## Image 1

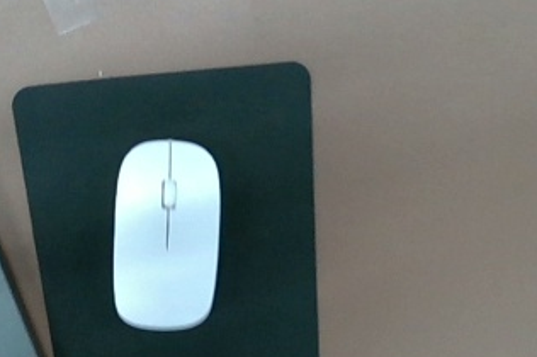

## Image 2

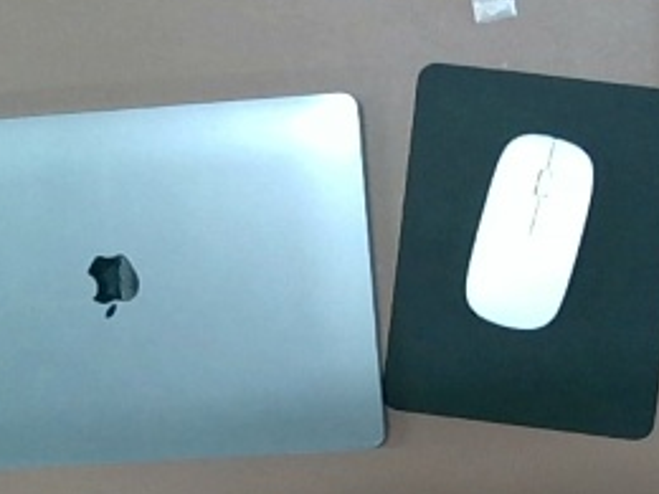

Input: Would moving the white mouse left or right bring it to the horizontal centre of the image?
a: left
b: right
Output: a
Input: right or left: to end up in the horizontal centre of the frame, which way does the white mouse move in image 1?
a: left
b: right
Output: b
